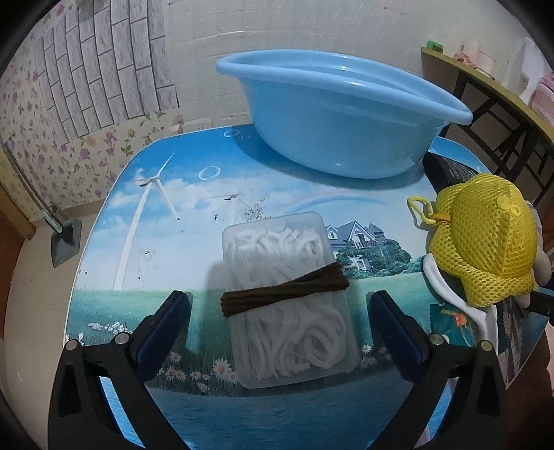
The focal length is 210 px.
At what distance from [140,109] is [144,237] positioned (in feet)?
2.375

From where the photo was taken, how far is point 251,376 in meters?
0.087

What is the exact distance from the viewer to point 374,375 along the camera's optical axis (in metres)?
0.086

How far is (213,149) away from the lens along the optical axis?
212mm

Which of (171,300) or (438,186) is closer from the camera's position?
(171,300)

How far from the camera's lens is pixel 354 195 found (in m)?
0.167

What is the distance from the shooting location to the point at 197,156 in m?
0.205

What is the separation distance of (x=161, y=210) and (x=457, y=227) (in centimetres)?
22.9

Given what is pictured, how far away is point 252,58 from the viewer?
190 mm

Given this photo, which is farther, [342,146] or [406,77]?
[406,77]

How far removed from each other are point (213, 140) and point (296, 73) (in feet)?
0.540

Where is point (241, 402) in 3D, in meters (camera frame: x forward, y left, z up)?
(0.080, 0.019, -0.086)

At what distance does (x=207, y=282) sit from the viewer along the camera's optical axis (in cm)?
12.1

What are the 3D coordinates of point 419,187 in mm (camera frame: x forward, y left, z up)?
(179, -145, 46)

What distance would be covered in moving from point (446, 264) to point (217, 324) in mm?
152

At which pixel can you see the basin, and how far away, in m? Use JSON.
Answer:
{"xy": [332, 114], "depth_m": 0.114}

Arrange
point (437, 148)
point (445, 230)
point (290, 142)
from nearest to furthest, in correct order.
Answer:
point (445, 230) < point (290, 142) < point (437, 148)

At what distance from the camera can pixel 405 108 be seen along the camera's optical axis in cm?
8.1
